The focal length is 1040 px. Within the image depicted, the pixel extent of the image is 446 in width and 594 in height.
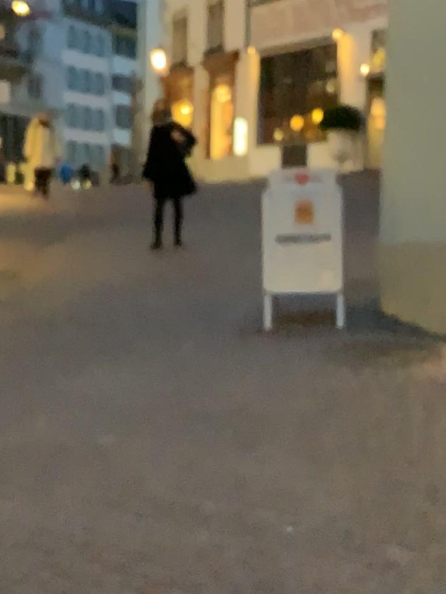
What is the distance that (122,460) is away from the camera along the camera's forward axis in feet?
13.9

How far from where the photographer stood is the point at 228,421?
466 centimetres

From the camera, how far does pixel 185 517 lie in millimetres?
3579

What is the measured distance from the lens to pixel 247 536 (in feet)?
11.0

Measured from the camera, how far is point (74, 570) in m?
3.19

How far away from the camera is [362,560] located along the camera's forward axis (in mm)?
3124
